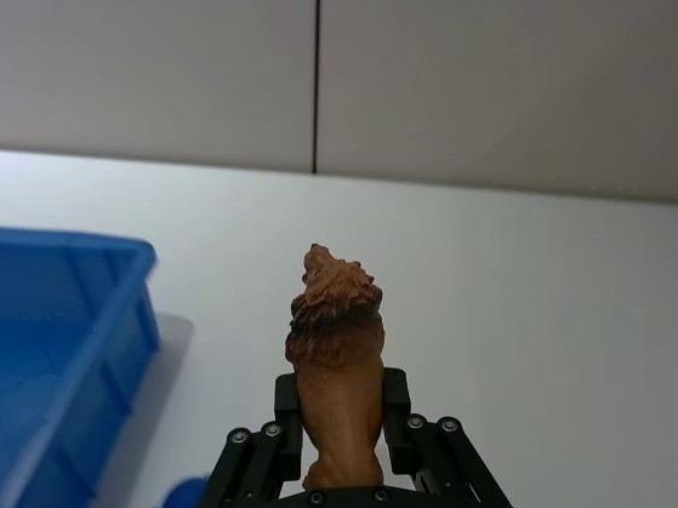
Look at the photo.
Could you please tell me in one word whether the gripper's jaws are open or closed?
Closed
How far from the camera would you say the brown doll at (x=334, y=323) is?
15.6 centimetres
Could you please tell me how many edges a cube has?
A cube has twelve edges.
How far away from the viewer does the spot at (x=530, y=479) sit?
25.3 centimetres
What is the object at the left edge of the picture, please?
A blue plastic bin
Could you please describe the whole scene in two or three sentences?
A black robotic gripper holds a brown animal figurine above a plain white surface. A blue plastic bin sits on the left, and part of a small blue object shows near the bottom. Behind the surface is a pale panelled backdrop with a dark vertical seam.
The spot at (x=357, y=93) closer than 30 centimetres to the lens? Answer yes or no.
No
How far is the spot at (x=152, y=416) from me, looking through this camera?
26.7 centimetres
